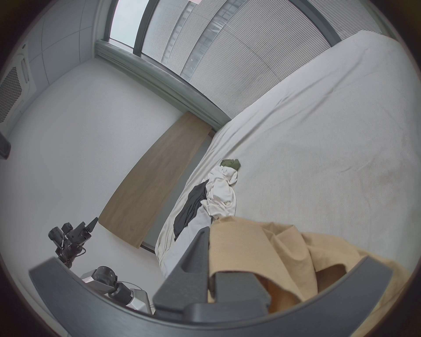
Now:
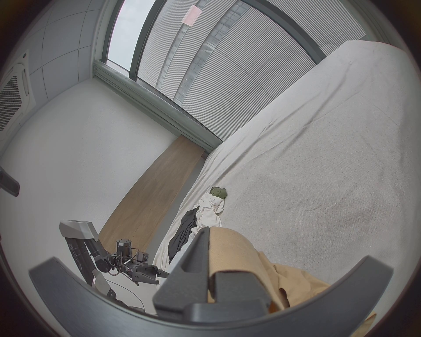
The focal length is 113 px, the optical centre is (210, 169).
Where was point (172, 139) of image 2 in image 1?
[178, 116]
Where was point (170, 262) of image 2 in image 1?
[175, 240]
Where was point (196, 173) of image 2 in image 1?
[203, 151]
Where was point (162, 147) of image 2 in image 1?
[168, 123]
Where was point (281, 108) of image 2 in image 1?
[297, 82]
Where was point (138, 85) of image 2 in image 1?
[143, 60]
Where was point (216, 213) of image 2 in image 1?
[229, 184]
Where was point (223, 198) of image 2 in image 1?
[237, 169]
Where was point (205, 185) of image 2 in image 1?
[214, 160]
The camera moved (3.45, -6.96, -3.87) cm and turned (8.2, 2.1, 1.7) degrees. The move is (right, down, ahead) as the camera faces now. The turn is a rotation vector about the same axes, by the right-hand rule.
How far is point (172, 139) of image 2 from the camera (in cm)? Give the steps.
In image 1: (178, 116)
Lens distortion: small
Without the rotation = (178, 116) rotated by (-8.2, -2.1, -1.7) degrees = (174, 135)
Parallax in y = 135 − 139 = -4 px, too small to triangulate
Estimated depth ≈ 146.1 cm
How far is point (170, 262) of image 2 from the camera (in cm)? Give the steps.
In image 1: (175, 240)
Lens distortion: too large to triangulate
Estimated depth ≈ 46.1 cm
